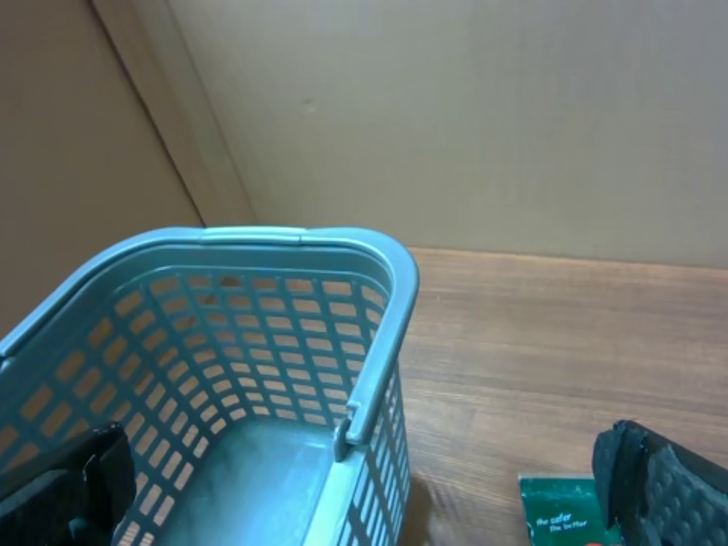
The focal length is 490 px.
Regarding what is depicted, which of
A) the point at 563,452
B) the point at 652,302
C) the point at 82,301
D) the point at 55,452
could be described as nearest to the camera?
the point at 55,452

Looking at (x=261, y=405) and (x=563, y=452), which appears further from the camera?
(x=261, y=405)

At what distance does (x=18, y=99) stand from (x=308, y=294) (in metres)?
0.406

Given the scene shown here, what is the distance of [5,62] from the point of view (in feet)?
1.709

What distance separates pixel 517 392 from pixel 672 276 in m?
0.276

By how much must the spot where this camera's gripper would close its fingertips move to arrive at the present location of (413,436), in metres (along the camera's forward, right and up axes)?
(0.457, 0.055, -0.149)

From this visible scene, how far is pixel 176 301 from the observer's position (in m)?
0.467

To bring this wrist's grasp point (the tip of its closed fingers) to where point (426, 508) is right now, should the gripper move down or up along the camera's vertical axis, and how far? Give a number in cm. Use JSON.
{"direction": "down", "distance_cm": 20.0}

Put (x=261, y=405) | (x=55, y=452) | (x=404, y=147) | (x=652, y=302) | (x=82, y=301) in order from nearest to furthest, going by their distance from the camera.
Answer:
(x=55, y=452)
(x=82, y=301)
(x=261, y=405)
(x=652, y=302)
(x=404, y=147)

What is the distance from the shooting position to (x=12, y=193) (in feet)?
1.740

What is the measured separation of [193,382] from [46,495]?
1.577 ft

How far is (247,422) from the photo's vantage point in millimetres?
566

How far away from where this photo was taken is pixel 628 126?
56.3 cm

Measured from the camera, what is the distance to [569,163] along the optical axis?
621 millimetres

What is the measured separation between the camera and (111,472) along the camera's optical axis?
0.089 metres

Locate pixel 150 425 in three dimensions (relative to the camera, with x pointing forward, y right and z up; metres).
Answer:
(0.472, -0.204, -0.146)

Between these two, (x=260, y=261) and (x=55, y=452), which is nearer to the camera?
(x=55, y=452)

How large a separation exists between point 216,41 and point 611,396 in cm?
69.9

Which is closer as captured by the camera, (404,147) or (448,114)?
(448,114)

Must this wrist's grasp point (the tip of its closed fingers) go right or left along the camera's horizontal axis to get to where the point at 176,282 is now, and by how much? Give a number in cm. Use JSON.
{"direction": "left", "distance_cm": 17.0}

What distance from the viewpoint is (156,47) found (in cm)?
71.1

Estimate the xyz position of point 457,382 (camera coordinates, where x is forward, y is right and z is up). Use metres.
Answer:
(0.594, 0.113, -0.133)

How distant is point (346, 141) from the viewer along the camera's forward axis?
73.8 centimetres

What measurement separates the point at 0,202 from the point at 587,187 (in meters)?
0.683

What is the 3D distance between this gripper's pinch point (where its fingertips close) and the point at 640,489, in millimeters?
49

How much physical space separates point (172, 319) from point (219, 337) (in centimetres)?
5.0

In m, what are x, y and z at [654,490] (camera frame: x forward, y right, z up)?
(0.080, 0.048, -0.036)
